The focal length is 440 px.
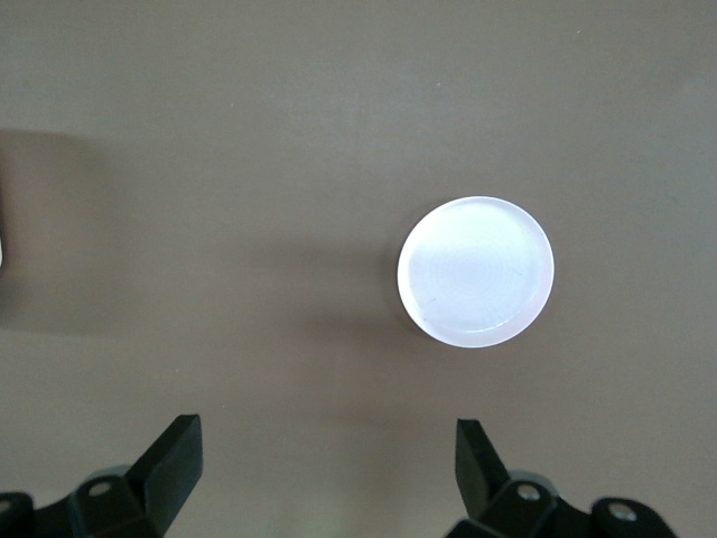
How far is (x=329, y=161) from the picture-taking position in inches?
20.34

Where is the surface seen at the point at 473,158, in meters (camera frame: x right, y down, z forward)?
(0.132, -0.132, 0.508)

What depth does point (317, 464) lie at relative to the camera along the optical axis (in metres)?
0.590

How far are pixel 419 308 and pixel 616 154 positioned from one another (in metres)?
0.292

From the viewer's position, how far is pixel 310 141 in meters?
0.513

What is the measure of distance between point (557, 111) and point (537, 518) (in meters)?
0.500

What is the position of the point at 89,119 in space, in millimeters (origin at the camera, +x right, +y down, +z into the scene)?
(-330, -183, 520)

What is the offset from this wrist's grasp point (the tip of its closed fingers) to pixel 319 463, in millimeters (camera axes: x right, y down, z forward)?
(-46, 203, 426)

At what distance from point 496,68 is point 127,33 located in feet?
1.407

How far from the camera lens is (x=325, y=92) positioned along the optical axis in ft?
1.647

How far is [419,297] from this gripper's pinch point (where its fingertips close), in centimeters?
38.2

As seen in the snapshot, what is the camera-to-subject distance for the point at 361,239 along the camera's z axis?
0.532m

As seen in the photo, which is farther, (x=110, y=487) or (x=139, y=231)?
(x=139, y=231)

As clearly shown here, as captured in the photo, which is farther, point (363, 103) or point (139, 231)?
point (139, 231)

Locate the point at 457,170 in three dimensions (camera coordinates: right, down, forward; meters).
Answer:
(0.114, -0.118, 0.512)

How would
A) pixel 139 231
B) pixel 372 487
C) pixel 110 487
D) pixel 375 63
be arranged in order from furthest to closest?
pixel 372 487, pixel 139 231, pixel 375 63, pixel 110 487

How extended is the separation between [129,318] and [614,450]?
66.2 centimetres

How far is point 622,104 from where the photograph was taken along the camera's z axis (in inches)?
19.27

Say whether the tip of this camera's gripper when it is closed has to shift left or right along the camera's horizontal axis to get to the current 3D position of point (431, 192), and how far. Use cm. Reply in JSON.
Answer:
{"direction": "right", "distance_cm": 9.5}

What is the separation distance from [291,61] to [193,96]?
125mm

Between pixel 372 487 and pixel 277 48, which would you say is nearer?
pixel 277 48

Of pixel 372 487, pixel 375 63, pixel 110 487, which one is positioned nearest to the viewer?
pixel 110 487

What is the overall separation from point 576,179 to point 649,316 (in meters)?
0.196

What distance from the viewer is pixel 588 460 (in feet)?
1.876

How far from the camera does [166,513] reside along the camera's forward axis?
0.124 m

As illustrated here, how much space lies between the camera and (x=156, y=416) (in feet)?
1.924

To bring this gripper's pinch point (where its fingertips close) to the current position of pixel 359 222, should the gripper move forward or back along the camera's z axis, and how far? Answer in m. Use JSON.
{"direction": "forward", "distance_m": 0.365}
